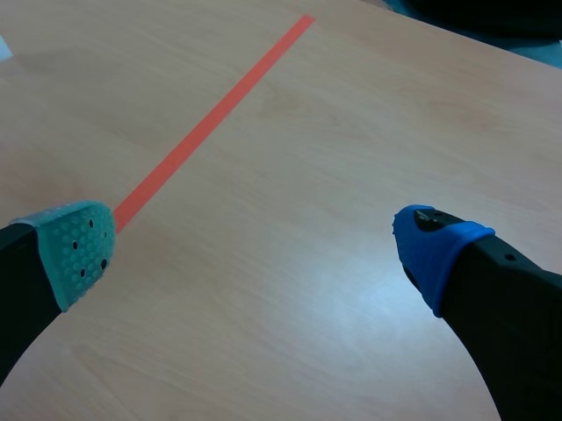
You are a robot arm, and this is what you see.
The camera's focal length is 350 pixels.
distance from the surface at <240, 353> to the surface at <159, 231> is roughly 5 inches
The distance from the camera to the surface at <301, 269> is 12 inches.
The z-distance from the camera to the surface at <259, 222> is 13 inches.
The surface at <253, 161> has a depth from the camera of 15 inches.
